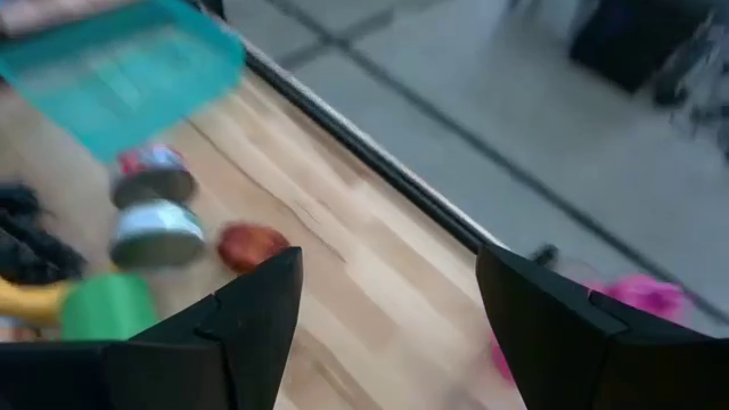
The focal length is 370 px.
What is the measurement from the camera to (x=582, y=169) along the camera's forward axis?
1856 millimetres

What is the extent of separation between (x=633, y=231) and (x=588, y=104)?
863 millimetres

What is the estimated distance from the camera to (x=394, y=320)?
0.415 meters

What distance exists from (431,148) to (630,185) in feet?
3.397

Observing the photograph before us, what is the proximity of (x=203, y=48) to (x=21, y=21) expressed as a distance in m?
0.284

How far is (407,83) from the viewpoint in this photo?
78.91 inches

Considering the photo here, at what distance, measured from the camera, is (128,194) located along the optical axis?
376mm

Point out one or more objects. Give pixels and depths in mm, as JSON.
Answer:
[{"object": "red fruit", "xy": [252, 246], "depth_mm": 374}]

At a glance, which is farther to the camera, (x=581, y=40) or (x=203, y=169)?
(x=581, y=40)

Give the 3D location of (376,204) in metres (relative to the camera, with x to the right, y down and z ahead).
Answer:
(0.018, -0.001, 0.497)

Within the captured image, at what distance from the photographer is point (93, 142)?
0.452 meters

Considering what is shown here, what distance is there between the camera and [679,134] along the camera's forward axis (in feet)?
6.968

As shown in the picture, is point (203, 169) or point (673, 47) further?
point (673, 47)

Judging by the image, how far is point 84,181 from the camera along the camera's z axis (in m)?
0.447

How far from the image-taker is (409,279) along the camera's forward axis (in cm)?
44.5

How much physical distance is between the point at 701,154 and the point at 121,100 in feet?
8.904

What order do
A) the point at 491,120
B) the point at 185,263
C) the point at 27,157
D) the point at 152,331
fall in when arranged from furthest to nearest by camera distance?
the point at 491,120, the point at 27,157, the point at 185,263, the point at 152,331

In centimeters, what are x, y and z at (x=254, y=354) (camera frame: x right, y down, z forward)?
(-2.1, 2.9, 7.1)
